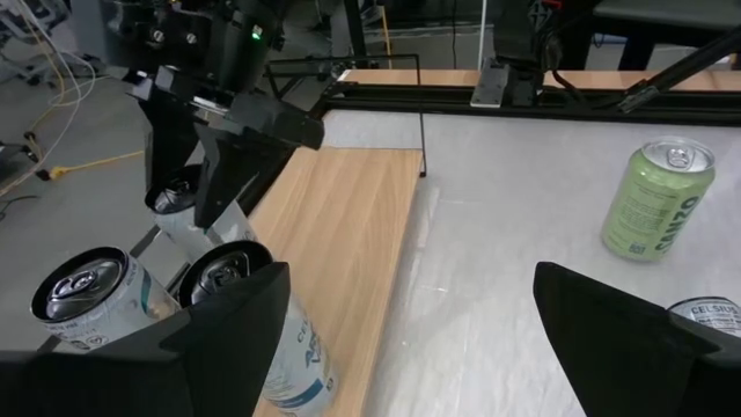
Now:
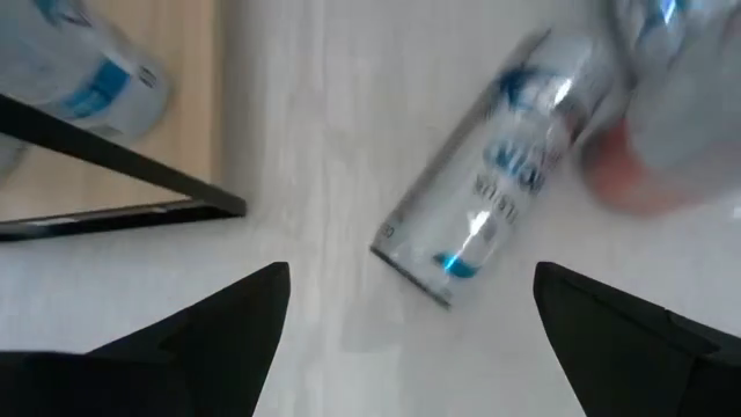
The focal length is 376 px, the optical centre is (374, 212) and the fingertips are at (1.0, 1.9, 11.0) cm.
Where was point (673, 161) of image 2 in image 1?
out of view
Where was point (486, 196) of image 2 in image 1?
out of view
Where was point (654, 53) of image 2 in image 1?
out of view
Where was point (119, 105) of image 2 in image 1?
[308, 404]
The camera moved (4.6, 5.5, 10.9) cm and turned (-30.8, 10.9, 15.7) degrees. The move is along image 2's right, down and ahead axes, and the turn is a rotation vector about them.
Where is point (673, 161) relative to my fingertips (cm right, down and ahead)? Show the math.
Same point in image 1: out of view, so can't triangulate
Depth ~ 15.6 cm
Right of the camera ~ 12.6 cm
Down from the camera ~ -2.1 cm
From the fingertips = (right, down, depth) - fingertips = (12.6, -2.1, 15.6) - (1.0, 1.9, 11.0) = (11.6, -4.0, 4.6) cm
Is that point where the fingertips would close? no
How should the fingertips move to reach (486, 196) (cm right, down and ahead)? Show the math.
Same point in image 1: out of view, so can't triangulate
Depth ~ 17.7 cm
Right of the camera = (x - centre x) * depth / focal length = (486 - 374) * 17.7 / 376 = 5.3 cm
Down from the camera = (y - centre y) * depth / focal length = (196 - 212) * 17.7 / 376 = -0.8 cm
From the fingertips = (right, down, depth) - fingertips = (5.3, -0.8, 17.7) - (1.0, 1.9, 11.0) = (4.3, -2.7, 6.7) cm
Is that point where the fingertips would close? no
